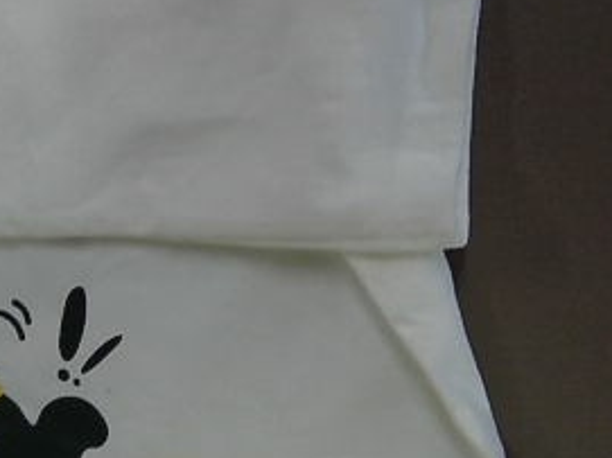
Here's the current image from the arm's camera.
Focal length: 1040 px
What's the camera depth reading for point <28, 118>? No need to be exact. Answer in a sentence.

It's roughly 15 in from the lens.

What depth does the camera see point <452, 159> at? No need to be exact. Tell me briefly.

Roughly 13 in from the viewpoint.

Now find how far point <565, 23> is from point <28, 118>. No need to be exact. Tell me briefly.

7 in

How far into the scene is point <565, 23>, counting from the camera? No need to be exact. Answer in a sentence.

The depth is 13 in.

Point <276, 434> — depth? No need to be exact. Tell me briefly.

Maybe 14 in.

